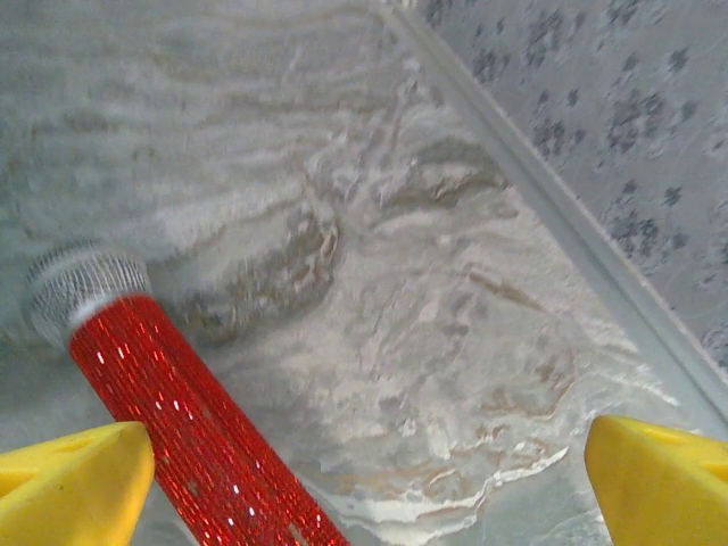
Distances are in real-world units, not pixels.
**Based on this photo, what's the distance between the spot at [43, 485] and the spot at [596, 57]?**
39.6 cm

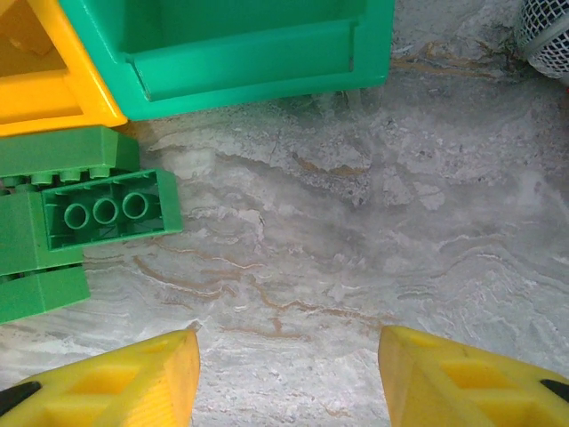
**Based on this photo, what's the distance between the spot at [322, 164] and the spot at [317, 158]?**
0.4 cm

